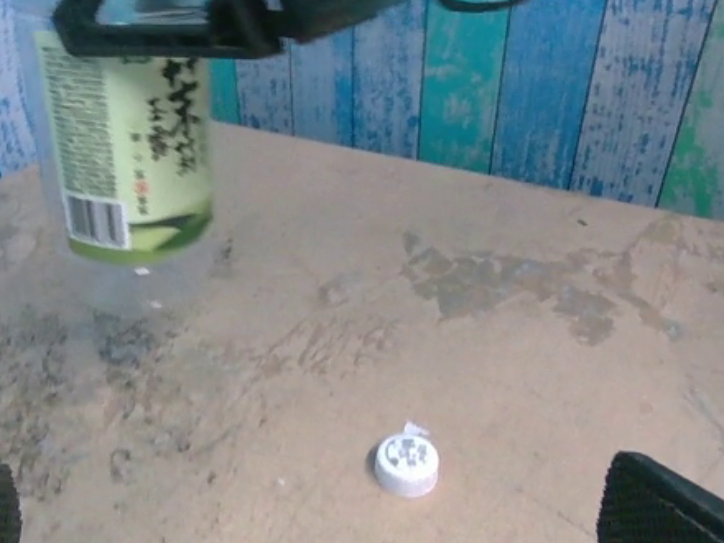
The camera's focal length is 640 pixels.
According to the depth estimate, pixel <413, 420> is 34.7 cm from the camera.
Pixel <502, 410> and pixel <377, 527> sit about 10.4 cm from each other.
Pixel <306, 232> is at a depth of 51.8 cm.
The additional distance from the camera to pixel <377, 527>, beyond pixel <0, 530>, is 20.2 cm.
